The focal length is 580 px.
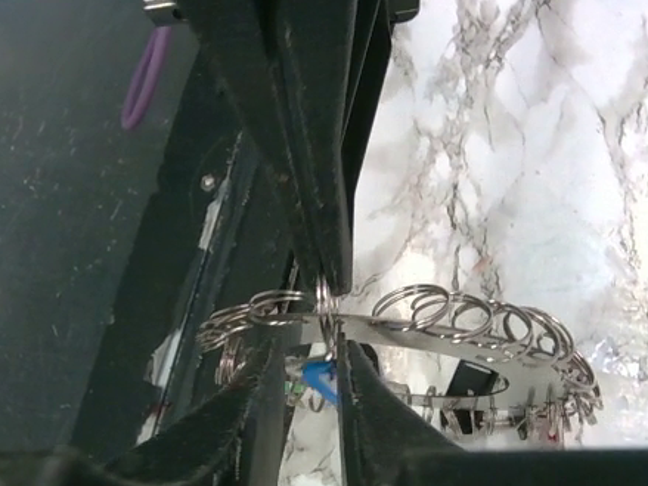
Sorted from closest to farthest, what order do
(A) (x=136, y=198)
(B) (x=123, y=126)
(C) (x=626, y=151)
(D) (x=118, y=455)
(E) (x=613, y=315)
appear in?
(E) (x=613, y=315), (C) (x=626, y=151), (D) (x=118, y=455), (A) (x=136, y=198), (B) (x=123, y=126)

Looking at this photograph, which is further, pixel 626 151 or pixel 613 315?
pixel 626 151

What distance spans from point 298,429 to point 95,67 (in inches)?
14.17

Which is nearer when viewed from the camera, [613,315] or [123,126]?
[613,315]

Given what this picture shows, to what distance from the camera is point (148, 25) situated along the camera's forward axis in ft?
1.647

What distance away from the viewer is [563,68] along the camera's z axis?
0.364 meters

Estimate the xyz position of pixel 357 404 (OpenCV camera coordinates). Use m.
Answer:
(0.006, 0.028, 0.100)

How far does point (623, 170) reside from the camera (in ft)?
1.076

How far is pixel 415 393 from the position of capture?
1.049ft

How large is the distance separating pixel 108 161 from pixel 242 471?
411 millimetres

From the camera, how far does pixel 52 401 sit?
1.313 ft

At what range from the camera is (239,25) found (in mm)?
118

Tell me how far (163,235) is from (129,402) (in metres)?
0.118

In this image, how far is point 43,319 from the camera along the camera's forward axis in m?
0.429

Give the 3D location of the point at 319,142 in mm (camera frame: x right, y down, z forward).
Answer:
(-1, -22, 131)

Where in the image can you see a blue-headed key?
(321,381)

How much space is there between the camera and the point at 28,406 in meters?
0.405

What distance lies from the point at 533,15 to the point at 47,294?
39.6 centimetres
